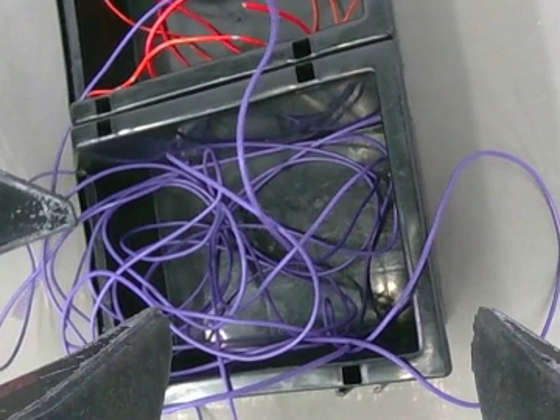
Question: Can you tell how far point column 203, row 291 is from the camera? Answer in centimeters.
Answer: Approximately 32.5 centimeters.

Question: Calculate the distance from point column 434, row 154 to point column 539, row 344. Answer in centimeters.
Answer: They're about 18.3 centimeters apart.

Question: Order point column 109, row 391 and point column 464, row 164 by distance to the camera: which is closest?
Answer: Closer: point column 109, row 391

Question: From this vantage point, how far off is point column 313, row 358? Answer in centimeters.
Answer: Depth: 22.3 centimeters.

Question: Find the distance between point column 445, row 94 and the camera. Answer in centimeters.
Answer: The depth is 28.5 centimeters.

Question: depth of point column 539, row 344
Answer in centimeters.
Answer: About 11.2 centimeters from the camera.

